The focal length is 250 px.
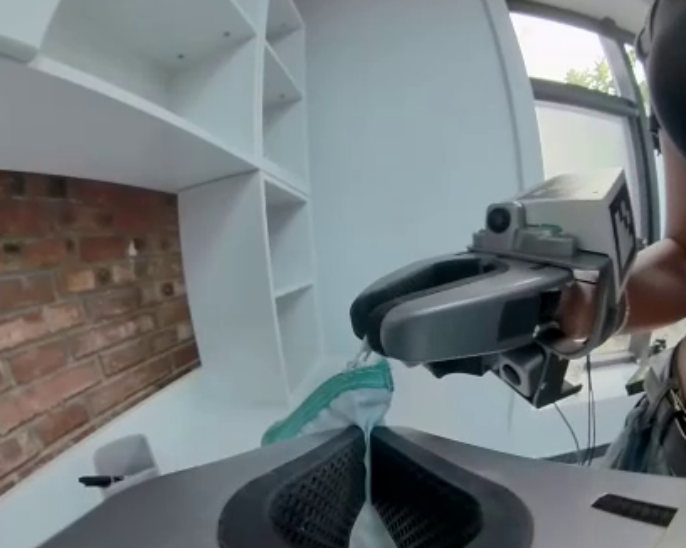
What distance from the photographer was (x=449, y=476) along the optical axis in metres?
0.055

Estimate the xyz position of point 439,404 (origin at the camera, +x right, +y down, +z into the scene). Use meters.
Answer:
(0.208, 0.280, 0.483)

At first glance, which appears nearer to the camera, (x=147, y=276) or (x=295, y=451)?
(x=295, y=451)

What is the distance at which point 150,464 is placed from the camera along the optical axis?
253 millimetres

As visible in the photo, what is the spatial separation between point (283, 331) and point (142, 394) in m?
0.437

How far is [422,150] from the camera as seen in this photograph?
2.684ft

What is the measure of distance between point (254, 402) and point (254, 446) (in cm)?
15.7

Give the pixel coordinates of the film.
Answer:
(357, 409)

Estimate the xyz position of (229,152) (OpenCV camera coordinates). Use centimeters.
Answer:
(-18.6, -20.3, 39.0)

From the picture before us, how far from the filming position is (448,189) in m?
0.821

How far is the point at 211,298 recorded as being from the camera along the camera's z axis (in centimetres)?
53.7

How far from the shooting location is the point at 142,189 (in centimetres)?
52.3

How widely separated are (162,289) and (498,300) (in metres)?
0.708

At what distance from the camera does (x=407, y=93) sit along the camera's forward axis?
0.807 m

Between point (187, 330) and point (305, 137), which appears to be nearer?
point (187, 330)

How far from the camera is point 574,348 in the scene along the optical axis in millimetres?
110

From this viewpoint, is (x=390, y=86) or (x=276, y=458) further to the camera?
(x=390, y=86)
